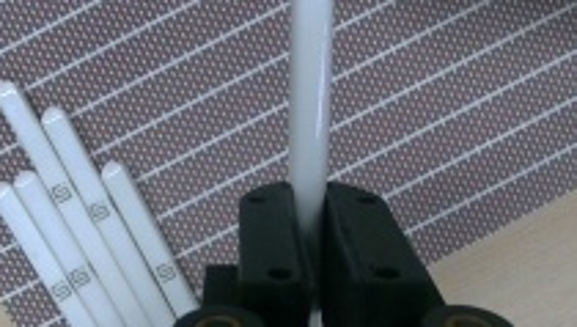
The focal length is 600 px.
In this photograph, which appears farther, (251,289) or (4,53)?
(4,53)

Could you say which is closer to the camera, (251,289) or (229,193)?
(251,289)

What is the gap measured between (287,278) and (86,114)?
0.376ft

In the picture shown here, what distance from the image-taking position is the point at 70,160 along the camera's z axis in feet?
0.546

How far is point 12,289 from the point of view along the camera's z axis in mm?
173

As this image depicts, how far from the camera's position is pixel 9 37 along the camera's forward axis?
0.171 meters

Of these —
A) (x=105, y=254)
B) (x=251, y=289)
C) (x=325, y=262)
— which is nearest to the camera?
(x=251, y=289)

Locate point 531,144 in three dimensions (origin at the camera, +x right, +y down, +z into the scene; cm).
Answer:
(7.4, -0.6, 18.5)

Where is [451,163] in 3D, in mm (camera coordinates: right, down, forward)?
(49, 0, 183)

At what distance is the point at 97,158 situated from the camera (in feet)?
0.569

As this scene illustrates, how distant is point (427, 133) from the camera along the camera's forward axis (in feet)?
0.598

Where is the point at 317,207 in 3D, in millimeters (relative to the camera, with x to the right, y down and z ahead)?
(5, 8, 102)

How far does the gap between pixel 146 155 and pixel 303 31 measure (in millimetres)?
95

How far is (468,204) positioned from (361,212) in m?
0.099

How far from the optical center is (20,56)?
171 millimetres

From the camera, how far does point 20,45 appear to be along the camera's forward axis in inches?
6.73

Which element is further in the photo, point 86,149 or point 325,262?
point 86,149

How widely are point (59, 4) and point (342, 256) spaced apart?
128mm

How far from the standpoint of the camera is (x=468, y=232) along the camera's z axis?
0.606 feet

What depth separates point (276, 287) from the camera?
0.251ft

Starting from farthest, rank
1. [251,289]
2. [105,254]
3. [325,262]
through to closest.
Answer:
[105,254] → [325,262] → [251,289]

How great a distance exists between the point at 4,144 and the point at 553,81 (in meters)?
0.165

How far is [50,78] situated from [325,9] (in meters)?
0.110
